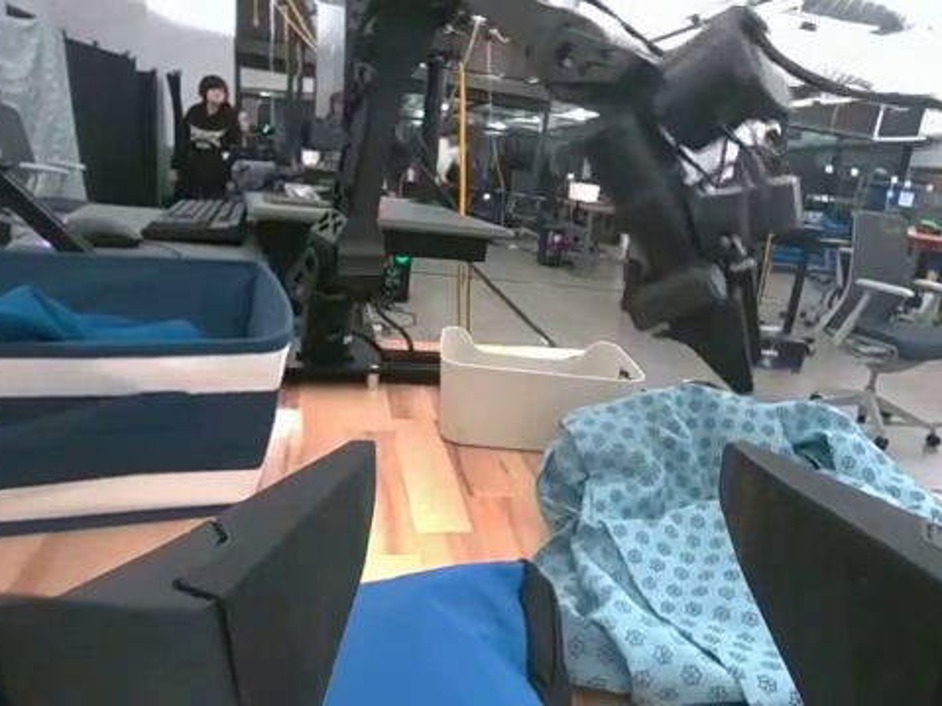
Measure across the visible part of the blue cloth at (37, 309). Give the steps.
Actual size ≈ 2.8 cm
Endpoints: (37, 340), (38, 291)
Apparent size = √((38 - 37)² + (340 - 291)²) = 49 px
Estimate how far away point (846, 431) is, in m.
0.47
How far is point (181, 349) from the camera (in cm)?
37.1
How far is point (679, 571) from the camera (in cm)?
38.9
